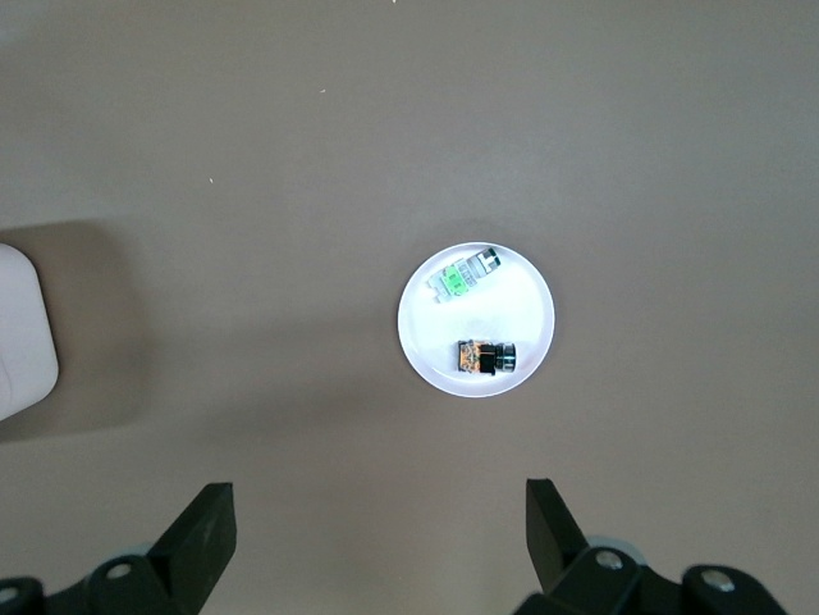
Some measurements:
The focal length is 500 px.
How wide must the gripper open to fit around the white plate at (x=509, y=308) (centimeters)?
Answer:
About 18.4 cm
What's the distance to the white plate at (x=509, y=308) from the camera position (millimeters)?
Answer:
About 595 mm
